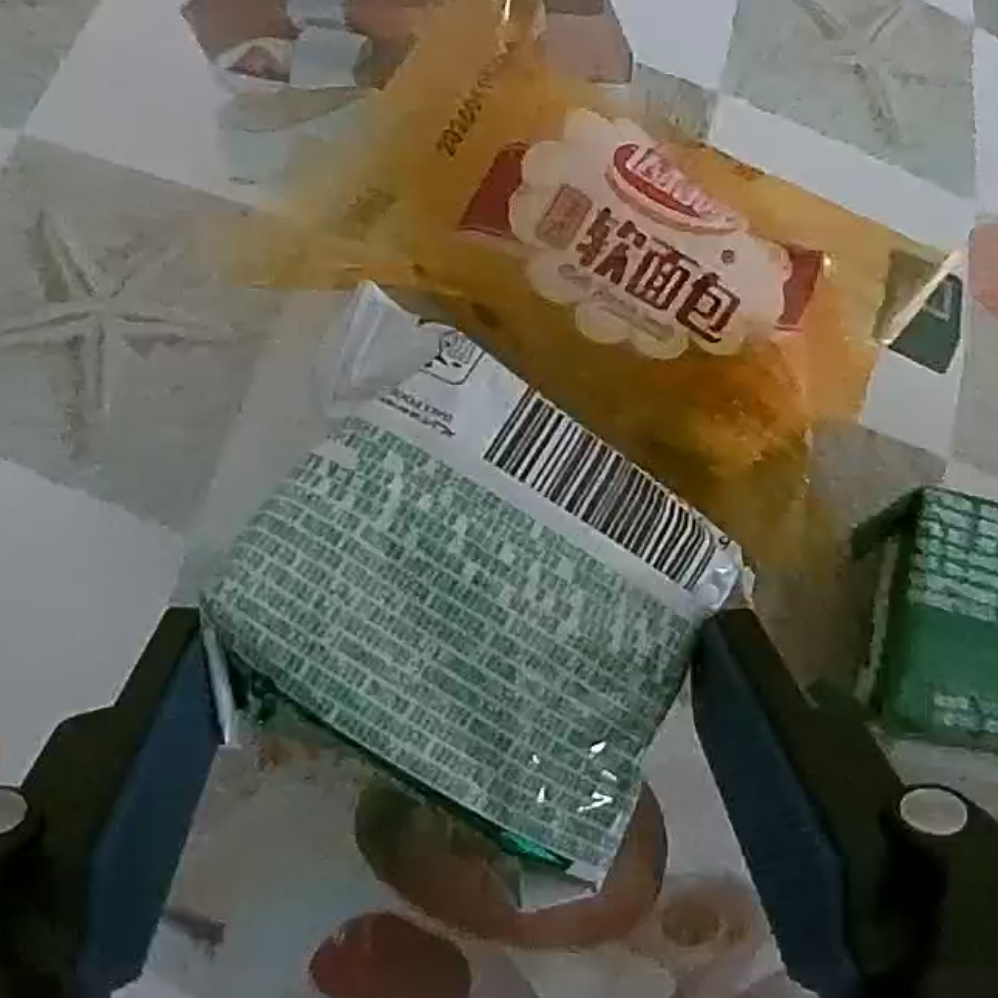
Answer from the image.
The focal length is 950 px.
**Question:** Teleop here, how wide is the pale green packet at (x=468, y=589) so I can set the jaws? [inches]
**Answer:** Approximately 2.3 inches.

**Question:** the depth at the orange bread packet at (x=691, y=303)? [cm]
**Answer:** About 12.8 centimeters.

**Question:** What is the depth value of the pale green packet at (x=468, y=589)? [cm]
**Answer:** 11.6 centimeters, roughly.

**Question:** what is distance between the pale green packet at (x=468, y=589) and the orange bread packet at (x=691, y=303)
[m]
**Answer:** Roughly 0.049 meters in a straight line.

